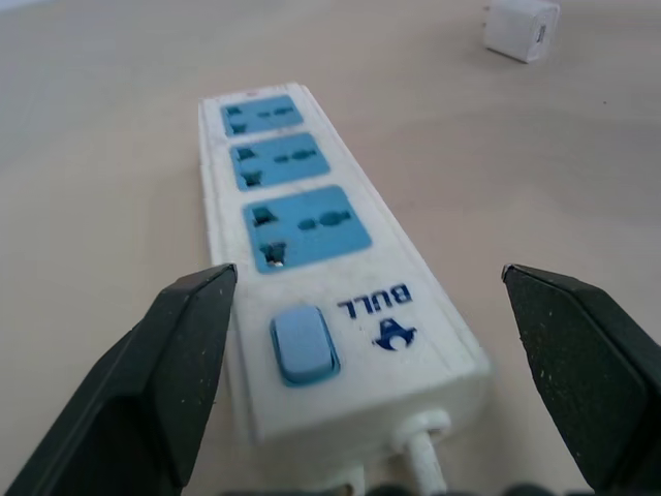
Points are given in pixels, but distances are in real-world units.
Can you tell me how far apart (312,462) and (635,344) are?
6.7 centimetres

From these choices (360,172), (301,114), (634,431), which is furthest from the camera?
(301,114)

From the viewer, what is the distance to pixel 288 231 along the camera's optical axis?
4.88 inches

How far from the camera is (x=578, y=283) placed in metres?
0.08

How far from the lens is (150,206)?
0.19m

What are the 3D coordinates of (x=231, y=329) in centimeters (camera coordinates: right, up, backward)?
(-2.4, -1.9, -9.9)

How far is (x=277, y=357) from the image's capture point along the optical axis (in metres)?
0.09

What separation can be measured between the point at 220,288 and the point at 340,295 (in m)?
0.03

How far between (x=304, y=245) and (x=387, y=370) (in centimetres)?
4.6

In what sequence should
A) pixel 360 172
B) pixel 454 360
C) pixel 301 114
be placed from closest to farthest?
pixel 454 360, pixel 360 172, pixel 301 114

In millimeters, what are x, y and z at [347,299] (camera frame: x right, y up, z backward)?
(4, -13, -104)

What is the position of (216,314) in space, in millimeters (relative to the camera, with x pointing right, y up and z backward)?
(-26, -15, -93)

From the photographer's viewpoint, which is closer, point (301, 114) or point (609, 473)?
point (609, 473)

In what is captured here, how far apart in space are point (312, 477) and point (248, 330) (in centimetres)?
3.8

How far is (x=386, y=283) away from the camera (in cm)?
10.7

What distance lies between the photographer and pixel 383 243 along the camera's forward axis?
4.65 inches

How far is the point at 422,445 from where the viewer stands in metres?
0.09

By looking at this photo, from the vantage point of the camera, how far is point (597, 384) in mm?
67

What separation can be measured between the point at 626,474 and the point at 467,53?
0.973 ft

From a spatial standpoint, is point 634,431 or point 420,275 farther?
point 420,275

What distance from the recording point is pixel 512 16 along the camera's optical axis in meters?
0.26

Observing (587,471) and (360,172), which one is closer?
(587,471)

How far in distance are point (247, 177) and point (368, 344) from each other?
84mm
